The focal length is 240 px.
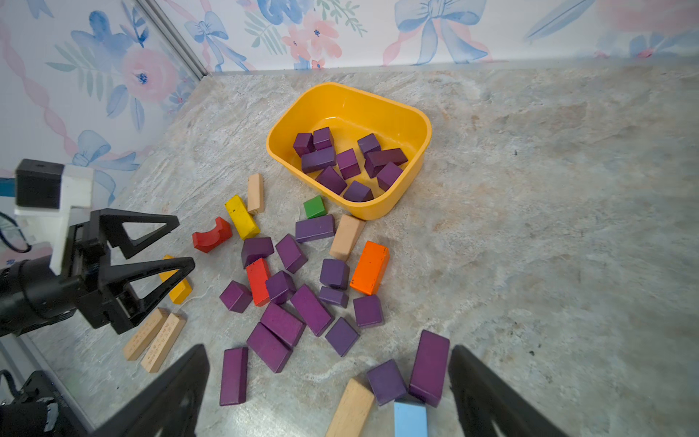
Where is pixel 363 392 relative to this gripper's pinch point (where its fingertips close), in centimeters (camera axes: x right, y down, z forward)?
(3.1, 12.5, 17.1)

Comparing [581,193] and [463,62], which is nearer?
[581,193]

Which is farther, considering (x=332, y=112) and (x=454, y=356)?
(x=332, y=112)

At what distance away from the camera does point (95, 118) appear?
2.078 ft

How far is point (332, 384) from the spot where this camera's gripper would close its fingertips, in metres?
0.251

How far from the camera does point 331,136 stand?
44.7 centimetres

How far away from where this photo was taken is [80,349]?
1.467 feet

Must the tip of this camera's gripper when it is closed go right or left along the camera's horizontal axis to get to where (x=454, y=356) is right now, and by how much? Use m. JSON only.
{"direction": "right", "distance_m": 0.044}

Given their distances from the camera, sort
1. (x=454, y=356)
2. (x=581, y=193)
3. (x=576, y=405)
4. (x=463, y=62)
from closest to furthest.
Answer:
(x=454, y=356) < (x=576, y=405) < (x=581, y=193) < (x=463, y=62)

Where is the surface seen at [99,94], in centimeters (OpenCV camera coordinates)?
(-60.1, -29.6, 63.0)

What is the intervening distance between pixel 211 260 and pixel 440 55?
0.538m

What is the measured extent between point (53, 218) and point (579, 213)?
22.31 inches

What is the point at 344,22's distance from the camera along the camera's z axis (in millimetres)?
487

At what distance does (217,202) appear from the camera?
504 millimetres

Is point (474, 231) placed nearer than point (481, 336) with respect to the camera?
No

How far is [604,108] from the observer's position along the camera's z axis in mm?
351

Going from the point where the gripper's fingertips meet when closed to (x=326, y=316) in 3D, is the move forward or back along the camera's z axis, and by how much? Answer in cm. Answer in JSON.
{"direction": "forward", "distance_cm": 23.1}

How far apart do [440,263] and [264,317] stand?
0.830ft

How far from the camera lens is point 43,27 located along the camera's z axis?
0.529m

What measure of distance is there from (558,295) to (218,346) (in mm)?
448

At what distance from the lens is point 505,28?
37.3cm

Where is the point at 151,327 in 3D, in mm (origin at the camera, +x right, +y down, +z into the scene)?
(-298, 167, 403)

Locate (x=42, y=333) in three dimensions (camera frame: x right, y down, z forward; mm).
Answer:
(-588, 217, 494)

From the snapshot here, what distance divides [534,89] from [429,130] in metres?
0.224

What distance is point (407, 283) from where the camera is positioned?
326 mm

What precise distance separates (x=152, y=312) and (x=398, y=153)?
483 millimetres

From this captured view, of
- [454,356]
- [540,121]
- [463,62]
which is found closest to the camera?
[454,356]
